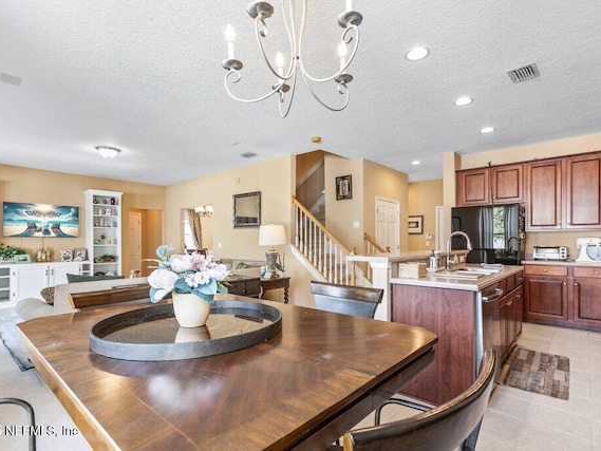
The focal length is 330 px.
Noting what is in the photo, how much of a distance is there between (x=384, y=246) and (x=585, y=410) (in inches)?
176

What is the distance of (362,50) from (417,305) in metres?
2.02

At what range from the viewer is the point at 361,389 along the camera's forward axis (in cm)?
87

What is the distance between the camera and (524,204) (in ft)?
16.3

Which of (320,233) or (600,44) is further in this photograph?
(320,233)

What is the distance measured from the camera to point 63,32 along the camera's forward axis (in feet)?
7.52

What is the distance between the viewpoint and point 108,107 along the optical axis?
3.58 metres

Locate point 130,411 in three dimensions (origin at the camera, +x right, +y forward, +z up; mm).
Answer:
(-379, 735, -415)

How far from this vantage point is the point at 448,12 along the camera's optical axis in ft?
7.04

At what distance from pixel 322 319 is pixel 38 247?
25.0 feet

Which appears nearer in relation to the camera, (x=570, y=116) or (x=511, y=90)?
(x=511, y=90)

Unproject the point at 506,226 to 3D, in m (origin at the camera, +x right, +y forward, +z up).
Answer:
(3.03, 4.87, -0.01)

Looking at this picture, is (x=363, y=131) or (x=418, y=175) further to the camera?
(x=418, y=175)

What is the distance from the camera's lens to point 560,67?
2823 mm

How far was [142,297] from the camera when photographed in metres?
2.08

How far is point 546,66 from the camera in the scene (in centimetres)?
280

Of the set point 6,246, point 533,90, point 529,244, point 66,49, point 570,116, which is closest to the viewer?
point 66,49

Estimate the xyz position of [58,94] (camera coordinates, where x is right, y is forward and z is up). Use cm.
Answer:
(-239, 325, 130)

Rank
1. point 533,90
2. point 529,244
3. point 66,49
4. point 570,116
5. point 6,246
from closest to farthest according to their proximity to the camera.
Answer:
point 66,49 → point 533,90 → point 570,116 → point 529,244 → point 6,246

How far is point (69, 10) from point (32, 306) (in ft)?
8.98

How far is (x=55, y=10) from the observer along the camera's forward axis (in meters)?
2.08

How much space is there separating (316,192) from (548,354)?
16.8ft

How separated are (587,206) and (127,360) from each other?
224 inches
